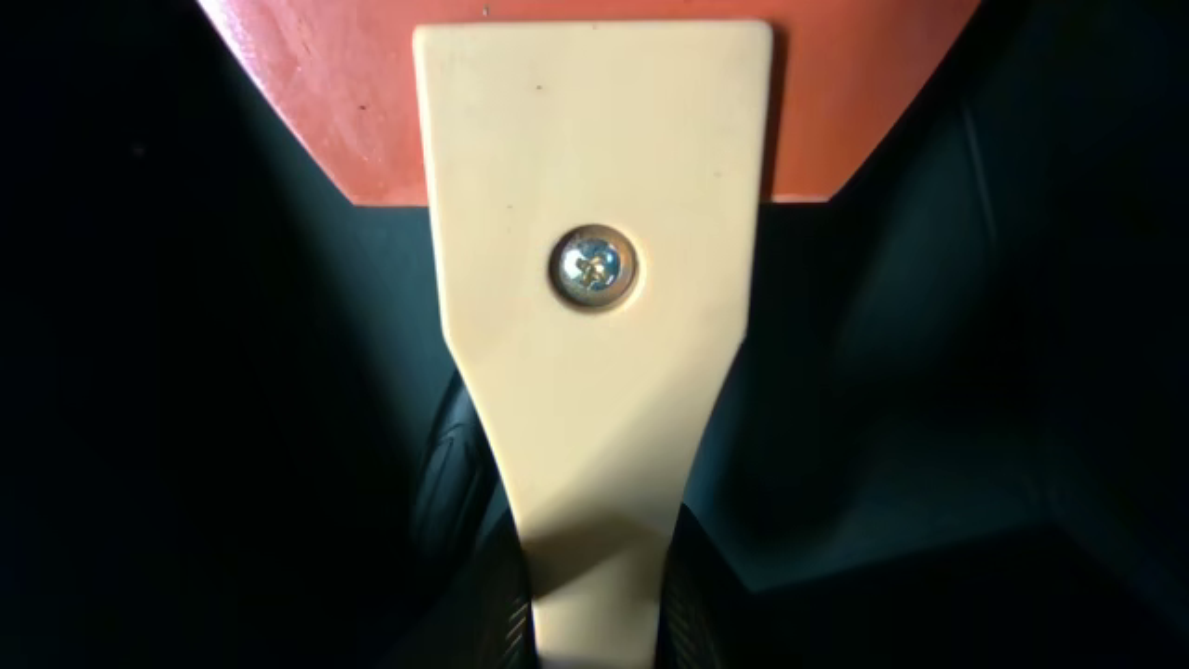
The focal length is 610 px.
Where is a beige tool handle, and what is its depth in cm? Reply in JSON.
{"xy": [591, 119], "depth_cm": 5.4}
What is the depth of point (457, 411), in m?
0.152
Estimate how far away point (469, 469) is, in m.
0.158
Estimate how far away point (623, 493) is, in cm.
7.5
